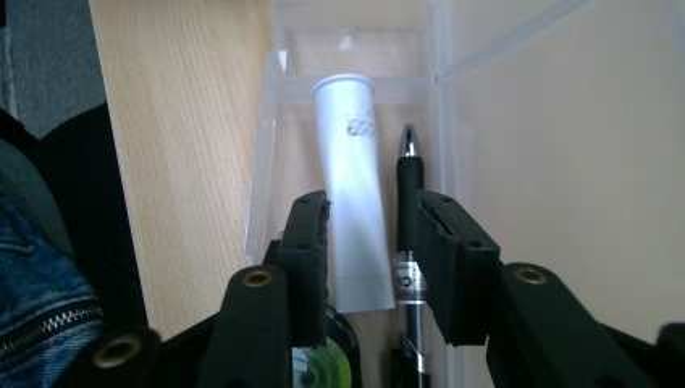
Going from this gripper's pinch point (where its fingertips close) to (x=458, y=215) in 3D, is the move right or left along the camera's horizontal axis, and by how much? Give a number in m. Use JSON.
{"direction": "right", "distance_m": 0.020}

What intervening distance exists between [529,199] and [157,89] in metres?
0.18

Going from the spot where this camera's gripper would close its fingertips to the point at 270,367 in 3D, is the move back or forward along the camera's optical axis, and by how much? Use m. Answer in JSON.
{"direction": "back", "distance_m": 0.062}

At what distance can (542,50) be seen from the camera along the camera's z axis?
16.6 cm

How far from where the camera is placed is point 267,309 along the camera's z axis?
6.1 cm

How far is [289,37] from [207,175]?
7.9cm

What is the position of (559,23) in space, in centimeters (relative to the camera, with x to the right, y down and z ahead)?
(10.7, -8.4, 17.0)

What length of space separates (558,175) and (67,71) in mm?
1189

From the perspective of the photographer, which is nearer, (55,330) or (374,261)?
(374,261)

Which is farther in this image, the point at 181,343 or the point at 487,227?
the point at 487,227

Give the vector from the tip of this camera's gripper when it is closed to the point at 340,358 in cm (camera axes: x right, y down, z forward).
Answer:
(-0.9, 5.0, 1.2)

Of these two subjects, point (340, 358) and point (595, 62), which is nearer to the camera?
point (340, 358)

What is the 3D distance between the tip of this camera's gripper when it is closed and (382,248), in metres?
0.02

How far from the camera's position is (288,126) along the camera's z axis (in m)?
0.16

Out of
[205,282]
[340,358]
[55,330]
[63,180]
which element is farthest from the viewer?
[63,180]

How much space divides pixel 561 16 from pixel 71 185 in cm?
31.2

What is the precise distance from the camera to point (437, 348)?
0.13m

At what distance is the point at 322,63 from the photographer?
0.17 meters

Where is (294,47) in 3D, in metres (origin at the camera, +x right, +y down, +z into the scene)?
(-0.023, -0.073, 0.172)

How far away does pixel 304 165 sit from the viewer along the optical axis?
0.15 m

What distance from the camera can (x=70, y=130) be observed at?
26.9 centimetres

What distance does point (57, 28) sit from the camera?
0.97 meters

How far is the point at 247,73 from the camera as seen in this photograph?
169mm

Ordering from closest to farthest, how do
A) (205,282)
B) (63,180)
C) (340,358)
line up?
(340,358), (205,282), (63,180)

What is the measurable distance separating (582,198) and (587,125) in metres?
0.04

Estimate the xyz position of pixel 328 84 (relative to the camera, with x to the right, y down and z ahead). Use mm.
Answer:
(-5, -43, 137)

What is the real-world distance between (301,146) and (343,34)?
6.3 cm
